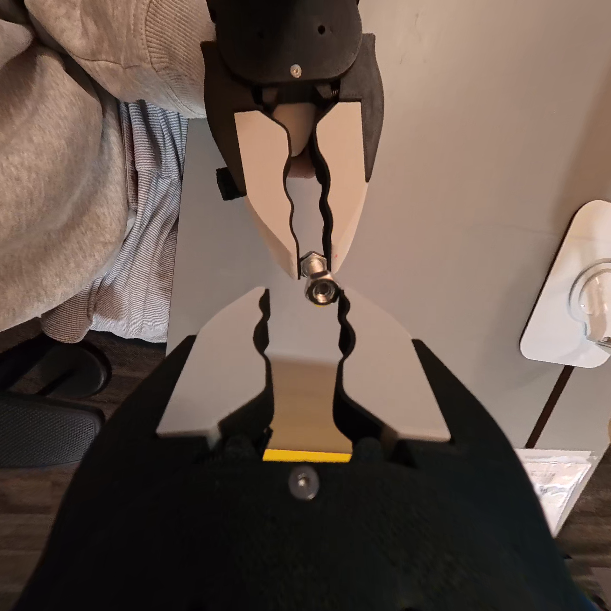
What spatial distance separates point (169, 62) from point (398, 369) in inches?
10.60

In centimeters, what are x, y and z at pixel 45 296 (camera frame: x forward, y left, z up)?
(21.6, 22.0, 0.7)

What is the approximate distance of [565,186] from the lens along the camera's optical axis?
0.324 meters

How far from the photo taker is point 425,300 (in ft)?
1.121

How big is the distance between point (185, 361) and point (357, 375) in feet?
0.181

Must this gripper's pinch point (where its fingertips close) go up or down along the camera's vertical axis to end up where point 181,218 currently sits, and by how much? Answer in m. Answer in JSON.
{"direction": "up", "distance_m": 0.087}

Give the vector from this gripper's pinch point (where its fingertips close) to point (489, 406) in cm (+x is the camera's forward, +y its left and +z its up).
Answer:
(25.8, -29.0, -16.7)

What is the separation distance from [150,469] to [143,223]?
1.197 ft

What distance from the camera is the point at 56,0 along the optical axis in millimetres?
191

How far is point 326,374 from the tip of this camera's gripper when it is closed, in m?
0.230

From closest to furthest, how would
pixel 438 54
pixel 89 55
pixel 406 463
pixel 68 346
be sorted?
pixel 406 463, pixel 89 55, pixel 438 54, pixel 68 346

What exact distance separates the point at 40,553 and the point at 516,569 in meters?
2.106

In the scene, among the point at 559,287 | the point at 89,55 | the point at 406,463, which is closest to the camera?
the point at 406,463

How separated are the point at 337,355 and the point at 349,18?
304 mm

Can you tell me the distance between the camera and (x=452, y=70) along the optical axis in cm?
27.4

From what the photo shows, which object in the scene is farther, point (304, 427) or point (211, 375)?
point (304, 427)

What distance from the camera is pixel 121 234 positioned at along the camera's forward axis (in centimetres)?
28.0

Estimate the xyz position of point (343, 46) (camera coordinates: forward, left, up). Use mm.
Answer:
(130, -20, 132)

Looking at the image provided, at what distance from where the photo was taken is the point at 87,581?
1.52 inches

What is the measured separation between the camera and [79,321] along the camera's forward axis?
1.137ft

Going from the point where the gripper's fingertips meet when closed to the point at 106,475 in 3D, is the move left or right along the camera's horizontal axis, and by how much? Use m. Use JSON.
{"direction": "left", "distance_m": 0.042}

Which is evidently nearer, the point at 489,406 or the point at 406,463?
the point at 406,463

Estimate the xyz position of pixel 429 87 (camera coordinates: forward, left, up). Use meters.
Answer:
(0.275, -0.133, 0.234)

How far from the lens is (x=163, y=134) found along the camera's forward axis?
0.321 metres

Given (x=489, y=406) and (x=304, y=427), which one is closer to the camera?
(x=304, y=427)

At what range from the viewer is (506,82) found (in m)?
0.283

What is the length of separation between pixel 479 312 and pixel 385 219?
0.192 metres
